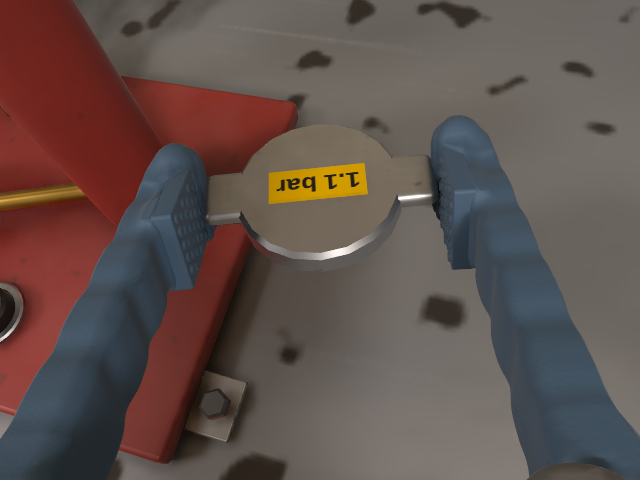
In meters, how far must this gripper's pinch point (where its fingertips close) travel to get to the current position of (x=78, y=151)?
0.106

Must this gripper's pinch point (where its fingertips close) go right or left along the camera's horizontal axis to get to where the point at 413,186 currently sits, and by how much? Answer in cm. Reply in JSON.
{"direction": "right", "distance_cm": 2.8}

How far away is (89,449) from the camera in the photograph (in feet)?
0.321

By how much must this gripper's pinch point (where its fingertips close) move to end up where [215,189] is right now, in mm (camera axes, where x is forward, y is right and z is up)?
(-6, -32, -4)

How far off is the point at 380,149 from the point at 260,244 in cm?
4.8

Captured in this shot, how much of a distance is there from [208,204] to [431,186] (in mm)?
68

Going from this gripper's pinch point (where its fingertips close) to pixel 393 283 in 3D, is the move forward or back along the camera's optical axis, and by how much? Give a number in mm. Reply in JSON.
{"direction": "forward", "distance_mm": 95}

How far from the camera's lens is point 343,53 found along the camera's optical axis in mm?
343

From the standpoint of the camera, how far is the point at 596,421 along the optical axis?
80 millimetres

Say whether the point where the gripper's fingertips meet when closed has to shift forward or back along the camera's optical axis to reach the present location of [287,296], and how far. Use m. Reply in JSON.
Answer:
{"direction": "forward", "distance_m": 0.099}

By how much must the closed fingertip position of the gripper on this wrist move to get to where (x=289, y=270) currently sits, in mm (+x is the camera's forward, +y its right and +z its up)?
(105, -15, -35)

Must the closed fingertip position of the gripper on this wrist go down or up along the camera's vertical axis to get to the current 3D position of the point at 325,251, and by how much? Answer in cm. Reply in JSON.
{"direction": "down", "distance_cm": 2.3}

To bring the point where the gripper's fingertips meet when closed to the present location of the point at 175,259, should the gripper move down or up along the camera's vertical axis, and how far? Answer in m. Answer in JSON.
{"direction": "down", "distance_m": 0.025}

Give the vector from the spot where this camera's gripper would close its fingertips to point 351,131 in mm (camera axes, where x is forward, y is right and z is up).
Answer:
(0, 11, 15)

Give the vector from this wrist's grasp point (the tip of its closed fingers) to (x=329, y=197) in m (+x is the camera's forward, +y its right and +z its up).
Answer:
(-0.013, 0.003, -0.007)

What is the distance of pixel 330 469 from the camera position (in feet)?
0.776

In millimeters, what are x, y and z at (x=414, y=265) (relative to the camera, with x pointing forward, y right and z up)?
(274, 48, -13)

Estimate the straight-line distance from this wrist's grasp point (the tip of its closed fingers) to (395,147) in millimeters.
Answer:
142

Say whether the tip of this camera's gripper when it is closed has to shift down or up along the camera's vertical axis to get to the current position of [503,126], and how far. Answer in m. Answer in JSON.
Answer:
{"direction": "up", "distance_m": 0.044}

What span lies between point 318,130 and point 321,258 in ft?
0.156
